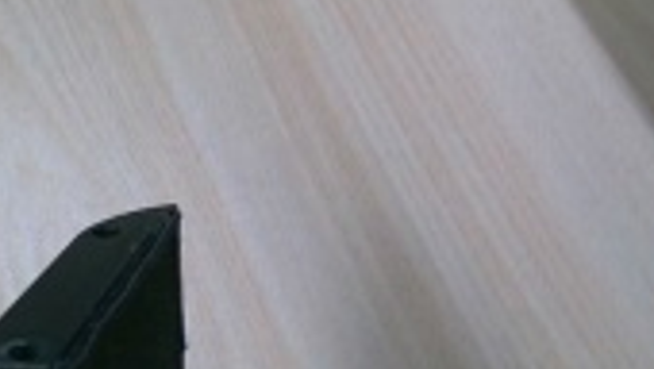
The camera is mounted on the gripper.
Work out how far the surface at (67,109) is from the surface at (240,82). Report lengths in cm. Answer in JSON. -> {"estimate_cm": 3.9}
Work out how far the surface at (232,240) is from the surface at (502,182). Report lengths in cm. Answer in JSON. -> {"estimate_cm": 5.5}
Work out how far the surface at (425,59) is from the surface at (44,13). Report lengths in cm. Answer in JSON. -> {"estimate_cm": 8.9}
